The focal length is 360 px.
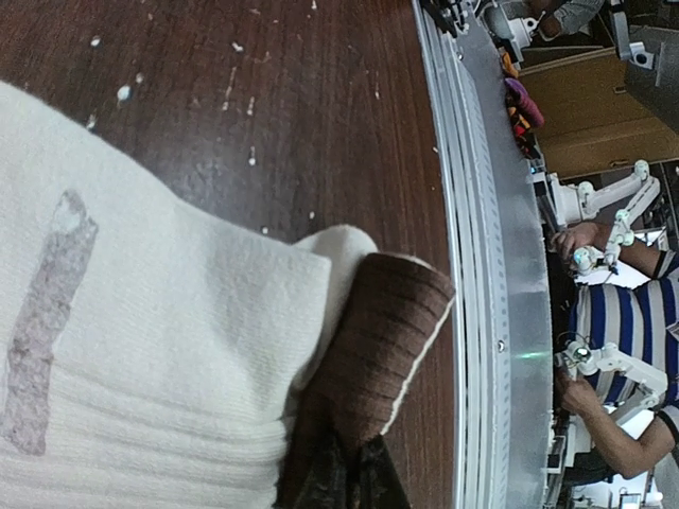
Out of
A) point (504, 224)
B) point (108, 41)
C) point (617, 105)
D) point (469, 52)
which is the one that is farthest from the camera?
point (617, 105)

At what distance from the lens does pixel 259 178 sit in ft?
0.326

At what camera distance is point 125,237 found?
63mm

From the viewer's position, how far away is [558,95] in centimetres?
212.9

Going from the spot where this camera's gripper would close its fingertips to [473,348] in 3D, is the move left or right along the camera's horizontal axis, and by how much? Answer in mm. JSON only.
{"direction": "right", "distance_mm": 83}

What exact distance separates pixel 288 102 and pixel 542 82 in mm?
2871

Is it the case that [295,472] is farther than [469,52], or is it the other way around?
[469,52]

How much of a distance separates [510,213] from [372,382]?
0.357m

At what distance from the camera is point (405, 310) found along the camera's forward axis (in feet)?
0.304

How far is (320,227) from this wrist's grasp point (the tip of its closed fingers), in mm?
71

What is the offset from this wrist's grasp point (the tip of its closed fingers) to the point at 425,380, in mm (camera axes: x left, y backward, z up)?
(-37, -74, -4)

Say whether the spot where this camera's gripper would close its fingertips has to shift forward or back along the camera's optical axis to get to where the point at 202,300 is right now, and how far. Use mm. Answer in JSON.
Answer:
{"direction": "back", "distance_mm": 17}

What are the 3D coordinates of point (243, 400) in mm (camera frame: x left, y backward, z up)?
(25, -78, -32)

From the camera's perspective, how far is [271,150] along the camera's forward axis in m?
0.104

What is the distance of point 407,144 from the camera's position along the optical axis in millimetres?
184

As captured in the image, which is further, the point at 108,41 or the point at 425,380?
the point at 425,380

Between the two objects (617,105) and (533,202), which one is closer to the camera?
(533,202)

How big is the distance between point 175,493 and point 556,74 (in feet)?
9.810

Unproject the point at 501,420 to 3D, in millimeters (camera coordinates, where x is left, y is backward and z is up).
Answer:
(-127, -261, -129)

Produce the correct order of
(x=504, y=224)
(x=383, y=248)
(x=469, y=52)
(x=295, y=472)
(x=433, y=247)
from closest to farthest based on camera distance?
(x=295, y=472) → (x=383, y=248) → (x=433, y=247) → (x=504, y=224) → (x=469, y=52)

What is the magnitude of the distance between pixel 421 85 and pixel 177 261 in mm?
211

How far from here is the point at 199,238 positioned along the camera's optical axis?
3.08 inches

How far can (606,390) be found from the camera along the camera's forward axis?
2.481 ft

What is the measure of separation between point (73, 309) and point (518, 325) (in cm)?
37.2

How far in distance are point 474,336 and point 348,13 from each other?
0.213 metres

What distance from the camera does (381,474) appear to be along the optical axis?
0.070 m

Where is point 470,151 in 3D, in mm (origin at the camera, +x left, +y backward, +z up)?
(-101, -275, 95)
